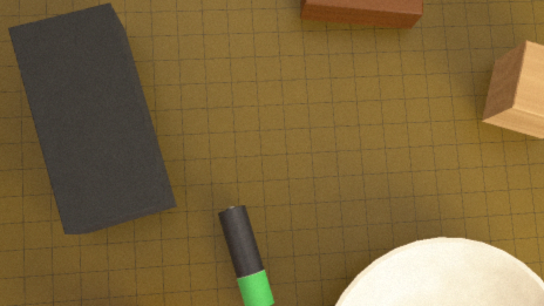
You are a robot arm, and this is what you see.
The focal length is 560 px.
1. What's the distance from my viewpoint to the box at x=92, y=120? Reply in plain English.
Looks like 12.9 inches.
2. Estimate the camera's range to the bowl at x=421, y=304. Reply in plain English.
14.4 inches or so.
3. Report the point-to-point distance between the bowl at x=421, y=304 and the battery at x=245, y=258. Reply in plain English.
They're about 4.8 inches apart.
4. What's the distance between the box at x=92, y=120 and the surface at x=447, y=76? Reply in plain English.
It comes to 9.4 inches.
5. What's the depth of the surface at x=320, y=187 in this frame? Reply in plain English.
Roughly 14.8 inches from the viewpoint.
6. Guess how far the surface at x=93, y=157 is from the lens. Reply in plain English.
Estimated at 12.8 inches.
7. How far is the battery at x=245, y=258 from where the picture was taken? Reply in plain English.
Estimated at 13.8 inches.
